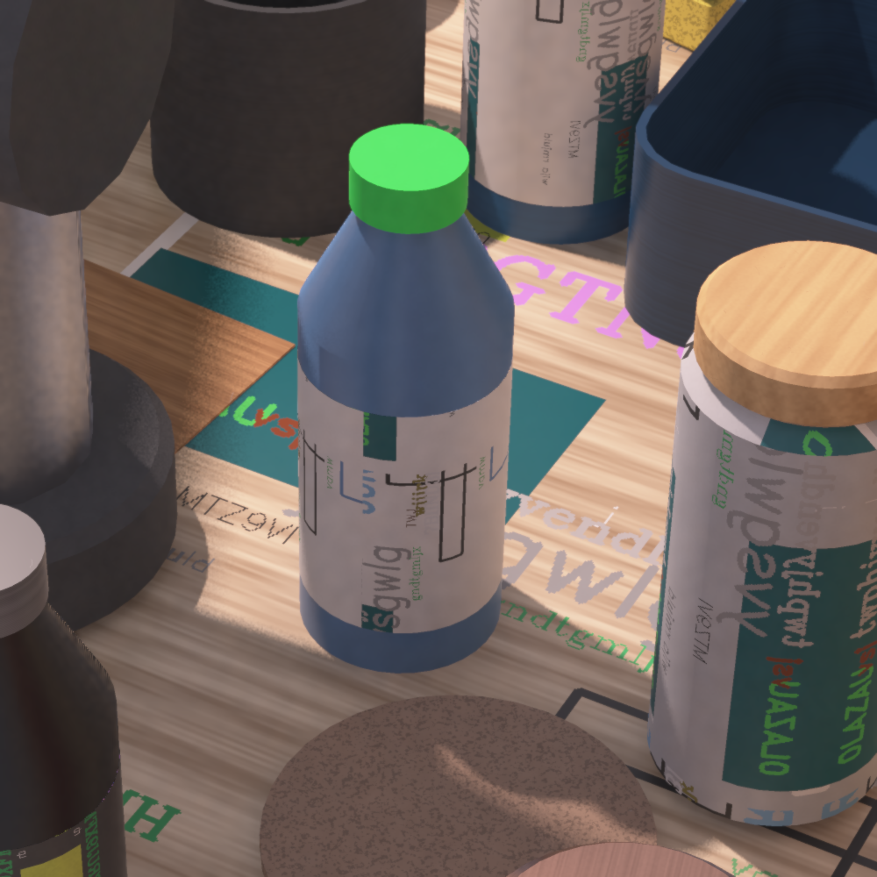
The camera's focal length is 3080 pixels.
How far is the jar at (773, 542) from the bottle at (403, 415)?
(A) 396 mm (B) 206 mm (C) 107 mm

C

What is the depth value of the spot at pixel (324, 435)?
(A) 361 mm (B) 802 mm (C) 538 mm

B

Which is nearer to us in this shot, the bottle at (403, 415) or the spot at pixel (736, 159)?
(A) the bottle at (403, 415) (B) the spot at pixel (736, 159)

A

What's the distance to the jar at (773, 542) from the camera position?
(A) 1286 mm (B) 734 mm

B

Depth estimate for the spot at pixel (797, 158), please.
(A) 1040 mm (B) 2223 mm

A

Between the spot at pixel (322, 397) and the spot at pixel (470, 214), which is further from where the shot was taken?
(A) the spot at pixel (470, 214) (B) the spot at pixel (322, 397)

A

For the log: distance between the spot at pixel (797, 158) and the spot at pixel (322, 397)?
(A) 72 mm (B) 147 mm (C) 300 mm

C

